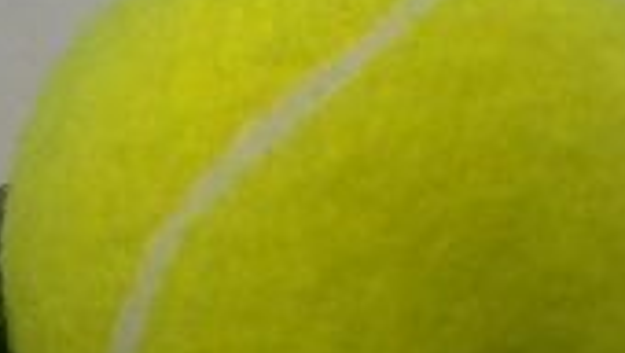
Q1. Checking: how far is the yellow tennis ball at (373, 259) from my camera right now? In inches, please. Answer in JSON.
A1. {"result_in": 2.0}

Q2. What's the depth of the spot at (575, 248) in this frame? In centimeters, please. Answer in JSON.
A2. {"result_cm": 5.3}

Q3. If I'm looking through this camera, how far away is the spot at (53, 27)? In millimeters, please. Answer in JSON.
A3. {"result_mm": 195}

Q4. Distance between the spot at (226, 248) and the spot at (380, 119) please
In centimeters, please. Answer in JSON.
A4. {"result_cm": 1.3}

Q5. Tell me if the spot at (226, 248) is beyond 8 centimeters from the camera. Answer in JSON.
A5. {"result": false}

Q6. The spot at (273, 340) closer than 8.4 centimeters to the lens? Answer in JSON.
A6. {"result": true}

